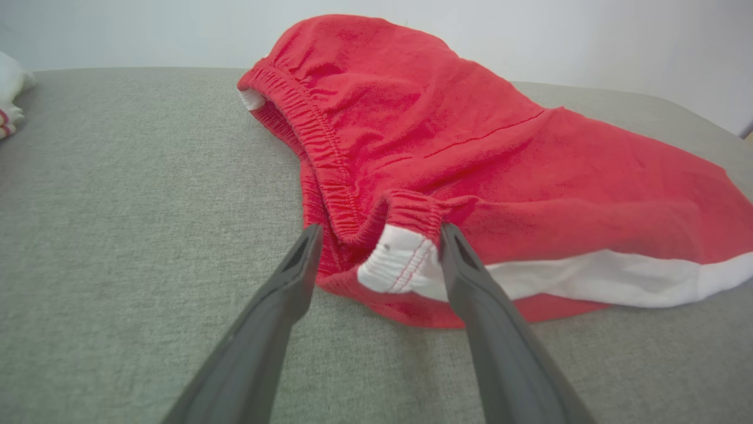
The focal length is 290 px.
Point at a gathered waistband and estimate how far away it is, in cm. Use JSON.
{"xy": [320, 153], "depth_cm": 15.2}
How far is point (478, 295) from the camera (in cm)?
7.9
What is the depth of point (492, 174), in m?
0.189
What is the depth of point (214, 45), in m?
0.425
